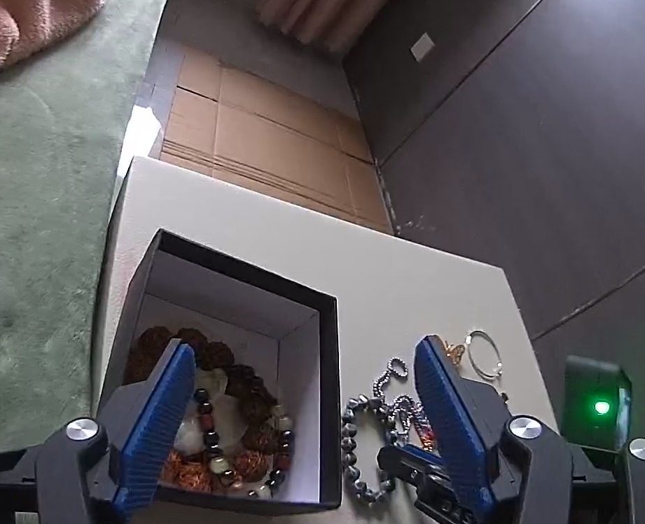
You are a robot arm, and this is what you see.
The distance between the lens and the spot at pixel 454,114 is one hundred fifteen centimetres.
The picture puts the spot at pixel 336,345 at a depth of twenty-two centimetres.
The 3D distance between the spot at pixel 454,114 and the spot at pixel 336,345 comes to one hundred ten centimetres.
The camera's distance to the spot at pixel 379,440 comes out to twenty-eight centimetres.
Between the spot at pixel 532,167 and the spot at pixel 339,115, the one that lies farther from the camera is the spot at pixel 339,115.
